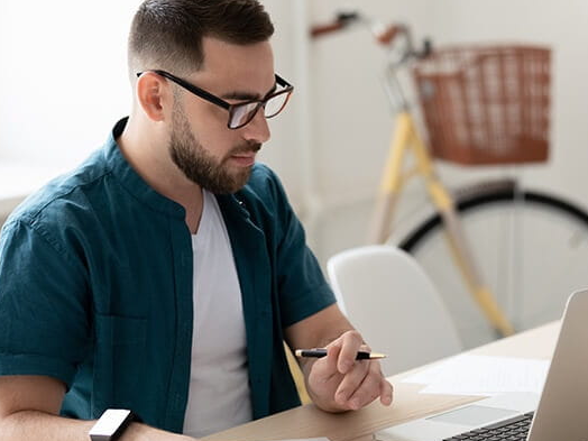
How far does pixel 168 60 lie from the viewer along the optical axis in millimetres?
1751

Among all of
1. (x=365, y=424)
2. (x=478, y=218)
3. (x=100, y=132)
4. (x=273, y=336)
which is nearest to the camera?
(x=365, y=424)

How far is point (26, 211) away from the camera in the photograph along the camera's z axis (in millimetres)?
1694

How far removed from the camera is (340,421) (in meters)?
1.67

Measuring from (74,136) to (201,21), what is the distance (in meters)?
1.28

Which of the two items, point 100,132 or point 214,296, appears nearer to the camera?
point 214,296

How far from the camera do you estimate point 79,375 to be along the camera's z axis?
1.77 meters

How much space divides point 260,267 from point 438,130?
1667mm

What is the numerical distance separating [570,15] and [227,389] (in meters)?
2.26

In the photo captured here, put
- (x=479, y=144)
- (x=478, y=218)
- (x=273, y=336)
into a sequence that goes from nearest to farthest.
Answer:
(x=273, y=336), (x=479, y=144), (x=478, y=218)

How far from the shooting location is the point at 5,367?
1.58 metres

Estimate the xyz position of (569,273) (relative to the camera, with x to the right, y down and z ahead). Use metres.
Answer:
(0.86, 0.17, 3.87)

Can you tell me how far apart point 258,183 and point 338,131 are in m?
1.70

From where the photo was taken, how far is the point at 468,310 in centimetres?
410

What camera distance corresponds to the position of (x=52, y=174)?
297 cm

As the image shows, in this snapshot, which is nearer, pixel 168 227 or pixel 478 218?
pixel 168 227

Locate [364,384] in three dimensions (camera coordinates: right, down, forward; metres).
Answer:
(0.10, 0.22, 1.68)

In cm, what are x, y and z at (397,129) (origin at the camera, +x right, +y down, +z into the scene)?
(29, -26, 348)

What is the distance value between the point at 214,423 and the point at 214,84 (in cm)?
50

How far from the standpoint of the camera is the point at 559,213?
3.58 metres

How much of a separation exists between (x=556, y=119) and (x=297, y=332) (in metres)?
2.10

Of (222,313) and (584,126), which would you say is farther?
(584,126)

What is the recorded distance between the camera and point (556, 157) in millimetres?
3856
